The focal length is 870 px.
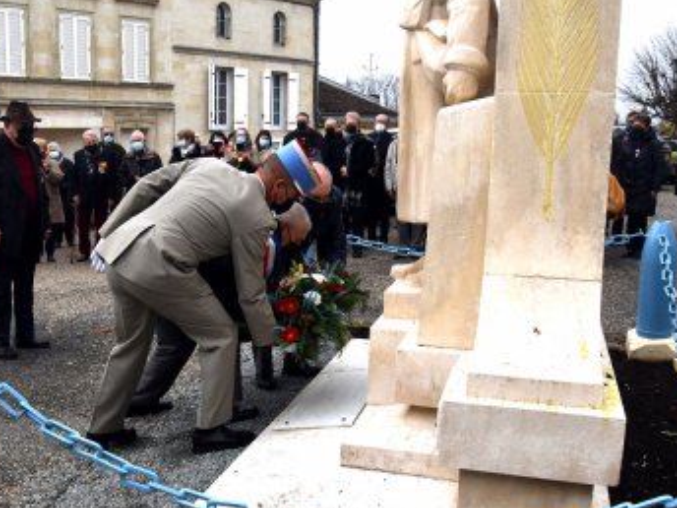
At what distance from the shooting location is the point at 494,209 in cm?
383

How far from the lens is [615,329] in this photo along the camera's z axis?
828 centimetres

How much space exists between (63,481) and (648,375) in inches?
167

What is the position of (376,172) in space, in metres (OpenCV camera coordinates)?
(0.57, -1.23, 13.31)

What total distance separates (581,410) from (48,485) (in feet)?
9.29

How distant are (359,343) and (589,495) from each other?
3.70 meters

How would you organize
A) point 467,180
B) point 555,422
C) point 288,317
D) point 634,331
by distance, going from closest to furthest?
point 555,422
point 467,180
point 288,317
point 634,331

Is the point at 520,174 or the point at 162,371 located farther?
the point at 162,371

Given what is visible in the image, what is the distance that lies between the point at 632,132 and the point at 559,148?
29.5 feet

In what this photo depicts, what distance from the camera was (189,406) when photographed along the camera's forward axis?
5825 millimetres

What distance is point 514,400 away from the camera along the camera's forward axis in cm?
334

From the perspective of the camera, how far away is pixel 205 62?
33.0m

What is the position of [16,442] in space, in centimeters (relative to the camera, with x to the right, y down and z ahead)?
(-197, 115, 517)

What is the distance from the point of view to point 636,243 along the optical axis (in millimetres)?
12568

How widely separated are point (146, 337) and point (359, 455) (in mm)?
1426

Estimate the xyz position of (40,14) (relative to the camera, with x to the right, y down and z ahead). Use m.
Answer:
(-9.65, -7.73, 27.88)

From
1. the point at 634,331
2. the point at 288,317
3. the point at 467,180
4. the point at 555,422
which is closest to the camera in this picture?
the point at 555,422

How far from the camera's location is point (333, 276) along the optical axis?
5610 mm

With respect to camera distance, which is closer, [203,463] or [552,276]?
[552,276]

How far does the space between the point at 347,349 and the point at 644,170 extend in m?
6.97

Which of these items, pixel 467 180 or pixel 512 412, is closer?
pixel 512 412

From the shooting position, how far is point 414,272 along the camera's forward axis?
5252 millimetres

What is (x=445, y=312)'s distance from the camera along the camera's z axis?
4463 millimetres
